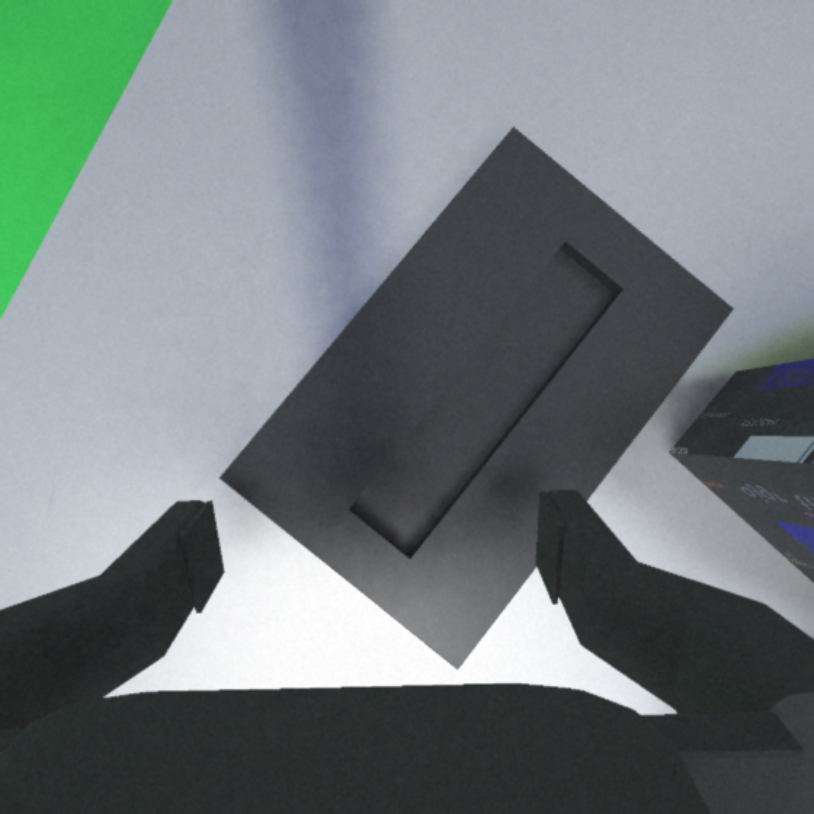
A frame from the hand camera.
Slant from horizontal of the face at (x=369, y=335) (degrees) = 0
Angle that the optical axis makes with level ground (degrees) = 86
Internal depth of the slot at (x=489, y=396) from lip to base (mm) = 6
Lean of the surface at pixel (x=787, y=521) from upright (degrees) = 0
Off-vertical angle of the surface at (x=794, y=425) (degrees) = 0
